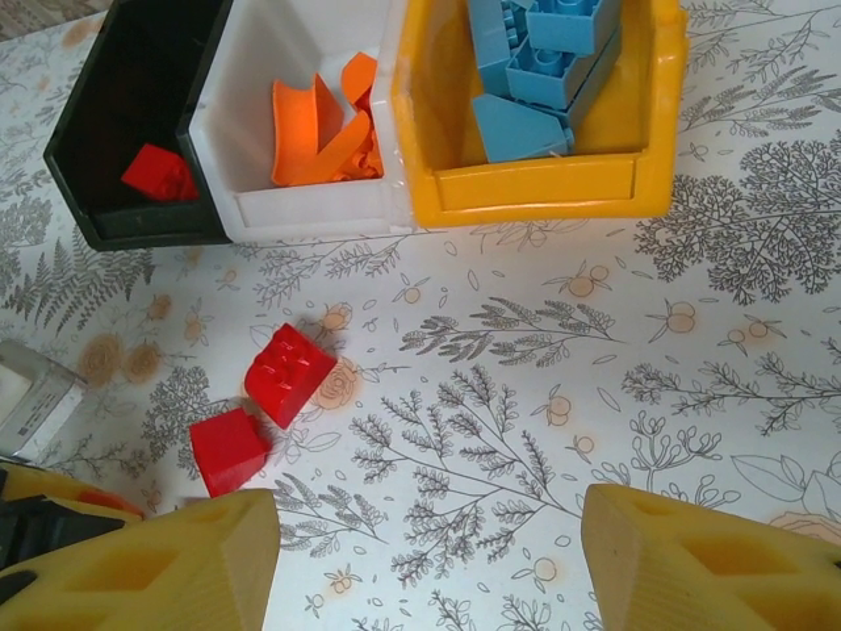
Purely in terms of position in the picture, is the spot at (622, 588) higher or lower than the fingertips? lower
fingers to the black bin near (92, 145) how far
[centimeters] 36.4 cm
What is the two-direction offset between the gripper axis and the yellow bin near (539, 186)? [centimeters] right by 5.3 cm, up by 2.6 cm
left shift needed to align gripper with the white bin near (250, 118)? yes
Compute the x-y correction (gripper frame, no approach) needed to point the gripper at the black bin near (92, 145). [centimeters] left by 22.1 cm, up by 3.1 cm
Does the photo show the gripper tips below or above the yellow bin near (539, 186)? below
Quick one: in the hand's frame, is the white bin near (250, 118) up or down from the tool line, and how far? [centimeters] up by 4.9 cm
